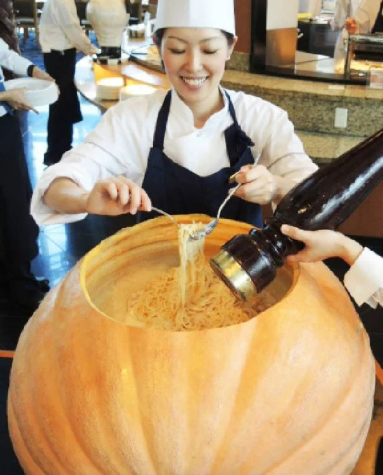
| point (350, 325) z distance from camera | 172.2 cm. |
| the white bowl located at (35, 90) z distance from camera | 369.1 cm. |
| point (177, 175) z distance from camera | 227.5 cm. |
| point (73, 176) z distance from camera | 214.8 cm. |
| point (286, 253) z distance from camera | 174.0 cm. |
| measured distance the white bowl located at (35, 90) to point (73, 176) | 166.1 cm. |
